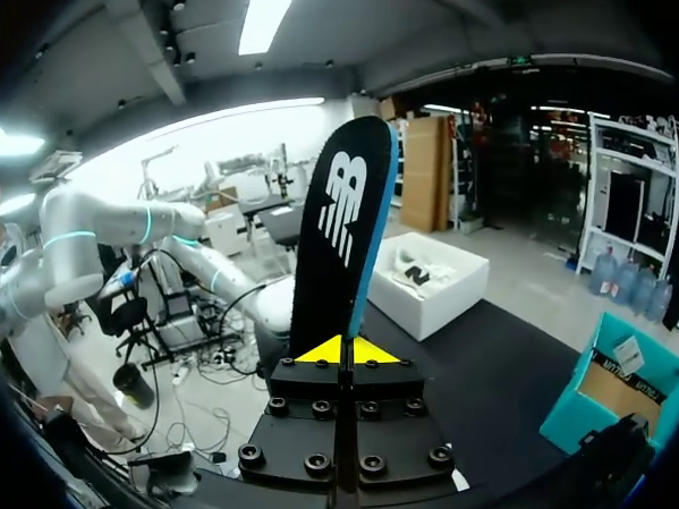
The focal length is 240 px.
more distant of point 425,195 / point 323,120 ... Point 323,120
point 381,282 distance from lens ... 0.69 m
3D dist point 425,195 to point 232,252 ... 3.14 m
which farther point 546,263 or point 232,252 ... Point 232,252
